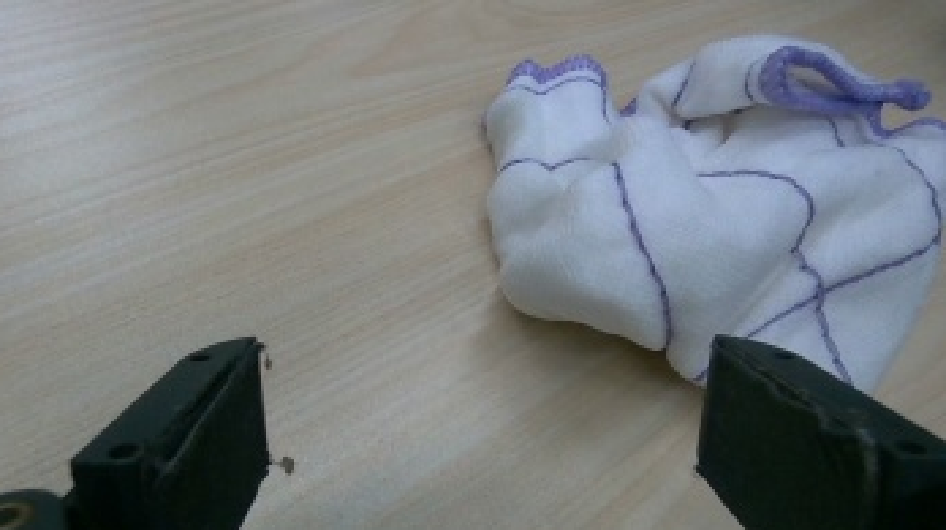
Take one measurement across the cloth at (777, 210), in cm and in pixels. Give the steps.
Physical size ≈ 12.3 cm
Opposite edges: (489, 197), (945, 219)
Size in pixels = √((945 - 489)² + (219 - 197)²) = 457 px
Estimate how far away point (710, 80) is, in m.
0.18
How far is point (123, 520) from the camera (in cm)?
6.3
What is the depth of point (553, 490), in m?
0.13
